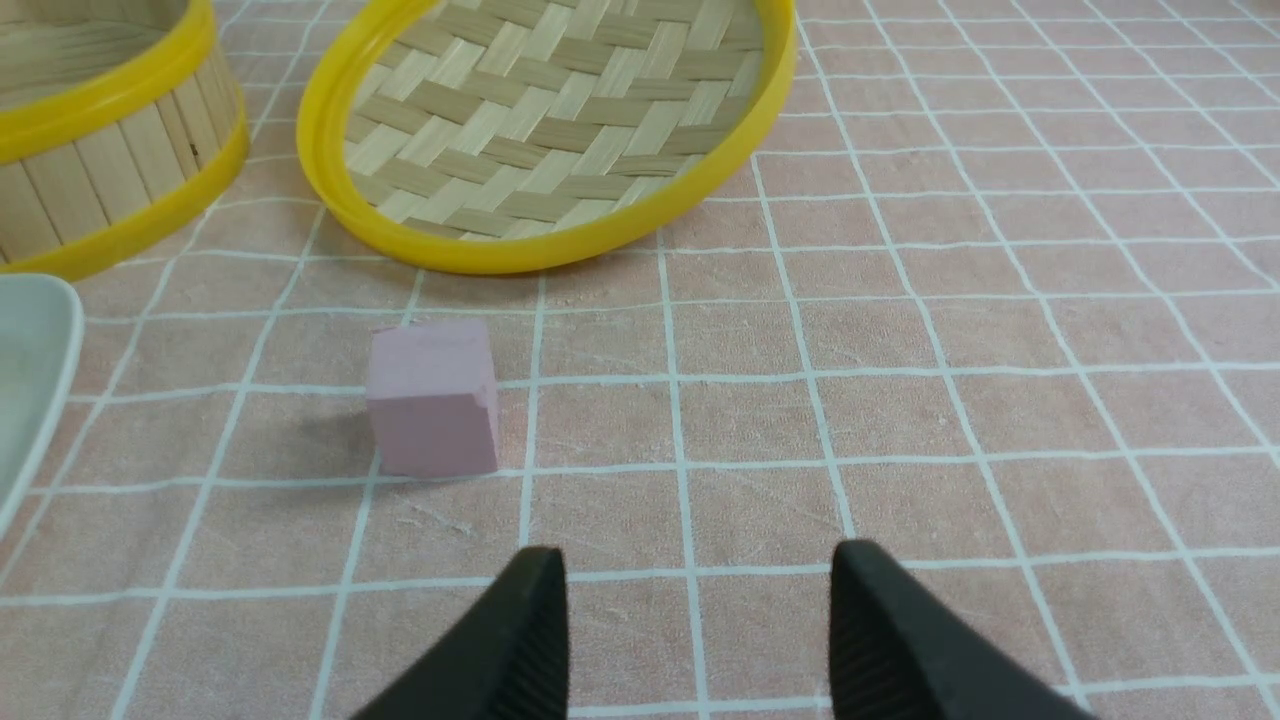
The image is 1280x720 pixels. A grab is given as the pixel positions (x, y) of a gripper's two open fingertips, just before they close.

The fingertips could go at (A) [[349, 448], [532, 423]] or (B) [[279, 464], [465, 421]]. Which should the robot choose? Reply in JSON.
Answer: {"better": "A", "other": "finger_hits_object"}

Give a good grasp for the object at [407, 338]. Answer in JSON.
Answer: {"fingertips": [[349, 429], [534, 410]]}

